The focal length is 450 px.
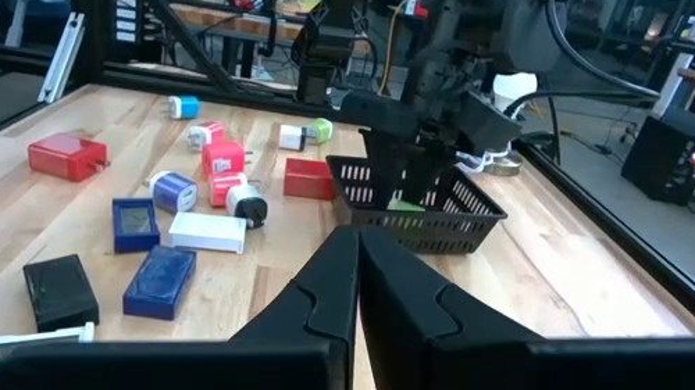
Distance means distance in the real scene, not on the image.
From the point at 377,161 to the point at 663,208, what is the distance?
3.38 m

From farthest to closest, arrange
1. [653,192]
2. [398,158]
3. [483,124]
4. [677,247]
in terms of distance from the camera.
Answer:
[653,192], [677,247], [398,158], [483,124]

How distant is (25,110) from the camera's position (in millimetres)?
561

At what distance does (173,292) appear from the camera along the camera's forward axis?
1.002 feet

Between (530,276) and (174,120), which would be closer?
(530,276)

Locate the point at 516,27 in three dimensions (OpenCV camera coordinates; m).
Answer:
(0.125, -0.125, 0.336)

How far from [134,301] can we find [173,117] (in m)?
0.40

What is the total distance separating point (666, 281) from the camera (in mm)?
473

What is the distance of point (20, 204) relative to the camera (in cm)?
38.1

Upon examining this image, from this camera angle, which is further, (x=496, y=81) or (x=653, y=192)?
(x=653, y=192)

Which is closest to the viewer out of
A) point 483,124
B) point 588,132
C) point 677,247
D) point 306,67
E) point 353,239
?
point 353,239

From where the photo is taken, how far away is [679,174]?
3.12m

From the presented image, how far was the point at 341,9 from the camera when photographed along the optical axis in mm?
636

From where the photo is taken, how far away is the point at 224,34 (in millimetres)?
1711

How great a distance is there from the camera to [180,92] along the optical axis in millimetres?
720

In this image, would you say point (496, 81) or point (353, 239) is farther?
point (496, 81)

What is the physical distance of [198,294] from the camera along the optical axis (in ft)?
1.09

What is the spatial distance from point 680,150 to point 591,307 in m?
3.33

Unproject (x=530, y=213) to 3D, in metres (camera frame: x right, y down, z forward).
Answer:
(0.227, 0.022, 0.576)

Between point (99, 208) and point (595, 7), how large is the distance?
487.0 cm

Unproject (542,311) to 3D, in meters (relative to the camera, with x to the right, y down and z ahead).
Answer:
(0.167, 0.100, 0.401)

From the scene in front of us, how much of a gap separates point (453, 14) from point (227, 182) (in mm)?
258

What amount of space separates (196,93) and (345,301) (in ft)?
2.38
